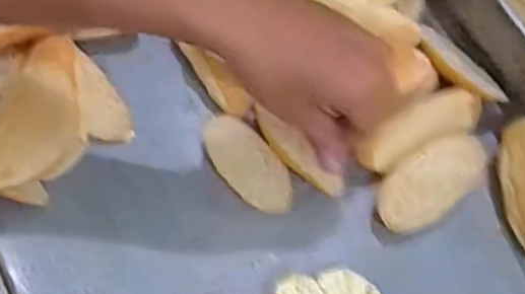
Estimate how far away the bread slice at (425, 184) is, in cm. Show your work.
Endpoints: (380, 221), (483, 144)
Physical size ≈ 8.5 cm
Apparent size = √((483 − 380)² + (221 − 144)²) = 129 px
Focal length ≈ 660 px
Depth = focal length × physical size ÷ apparent size = 660 × 8.5 ÷ 129 = 43.5 cm
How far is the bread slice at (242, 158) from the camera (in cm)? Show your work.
Endpoints: (208, 120), (287, 211)
Physical size ≈ 8.0 cm
Apparent size = √((287 − 208)² + (211 − 120)²) = 121 px
Depth = focal length × physical size ÷ apparent size = 660 × 8.0 ÷ 121 = 43.6 cm
